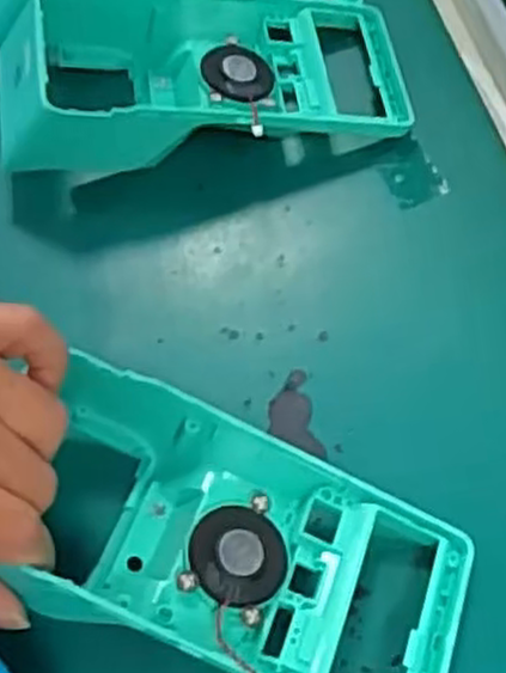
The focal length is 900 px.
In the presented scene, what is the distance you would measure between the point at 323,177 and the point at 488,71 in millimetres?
108

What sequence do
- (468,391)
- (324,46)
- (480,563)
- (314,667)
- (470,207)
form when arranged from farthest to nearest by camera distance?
(324,46) > (470,207) > (468,391) > (480,563) > (314,667)

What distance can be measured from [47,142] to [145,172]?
53 millimetres

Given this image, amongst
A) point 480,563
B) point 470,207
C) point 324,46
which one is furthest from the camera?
point 324,46

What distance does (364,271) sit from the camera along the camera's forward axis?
1.291 ft

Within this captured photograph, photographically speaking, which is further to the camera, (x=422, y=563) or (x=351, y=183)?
(x=351, y=183)

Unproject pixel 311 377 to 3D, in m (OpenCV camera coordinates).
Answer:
(0.024, 0.017, 0.374)

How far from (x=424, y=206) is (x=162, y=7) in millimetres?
157

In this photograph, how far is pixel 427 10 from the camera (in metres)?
0.489

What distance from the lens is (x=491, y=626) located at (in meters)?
0.324

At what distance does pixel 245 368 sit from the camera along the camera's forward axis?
0.377 meters

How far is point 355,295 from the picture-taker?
0.389 m

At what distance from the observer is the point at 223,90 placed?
0.416 m

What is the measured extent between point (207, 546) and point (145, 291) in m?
0.132

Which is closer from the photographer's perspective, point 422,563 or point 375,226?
point 422,563

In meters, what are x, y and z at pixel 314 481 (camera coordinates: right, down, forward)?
(0.022, 0.053, 0.330)

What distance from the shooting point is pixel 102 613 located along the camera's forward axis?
0.287 m

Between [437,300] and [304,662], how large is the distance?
165 millimetres

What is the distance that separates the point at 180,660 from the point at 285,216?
19.6cm

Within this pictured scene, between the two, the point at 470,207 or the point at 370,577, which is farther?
the point at 470,207

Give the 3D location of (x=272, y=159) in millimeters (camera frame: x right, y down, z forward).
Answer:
(9, -85, 428)

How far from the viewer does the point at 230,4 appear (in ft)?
1.423

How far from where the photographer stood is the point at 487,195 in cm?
41.2
